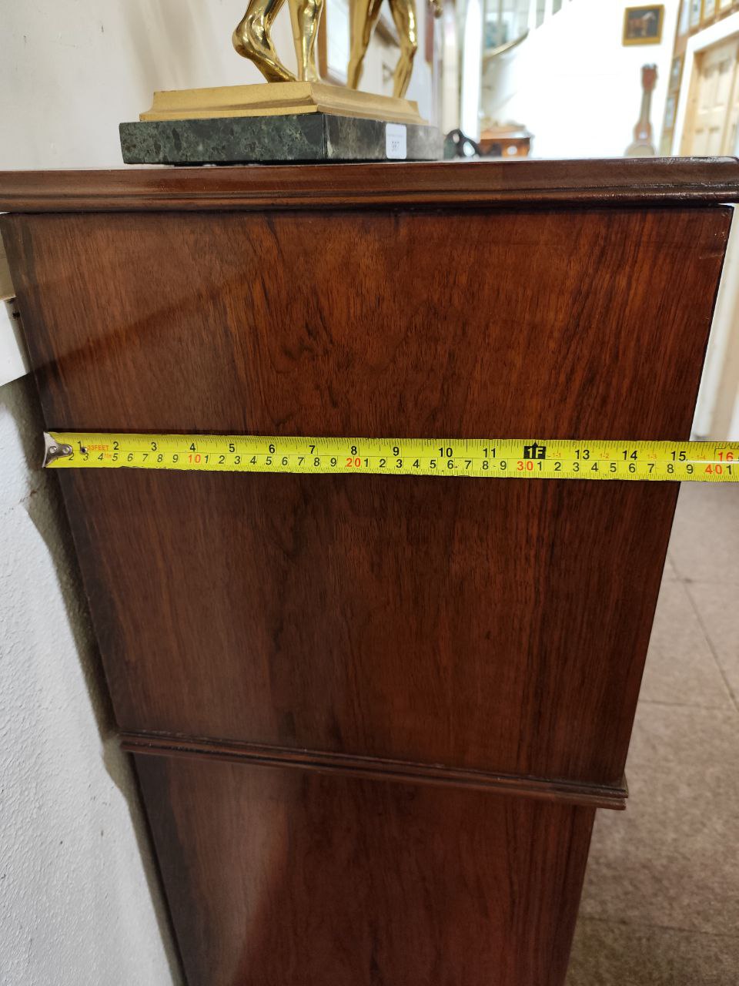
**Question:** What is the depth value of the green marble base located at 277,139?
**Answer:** 20.3 in

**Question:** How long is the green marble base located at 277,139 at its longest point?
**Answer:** 7.3 in

